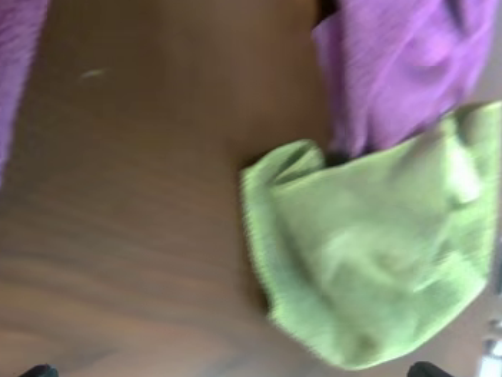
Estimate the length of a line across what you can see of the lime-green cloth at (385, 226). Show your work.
Actual size ≈ 11.6 cm
Opposite edges: (371, 155), (411, 351)
Size in the image = √((411 - 371)² + (351 - 155)²) = 200 px
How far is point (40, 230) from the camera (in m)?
0.152
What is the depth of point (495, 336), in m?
0.602
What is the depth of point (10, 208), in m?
0.144
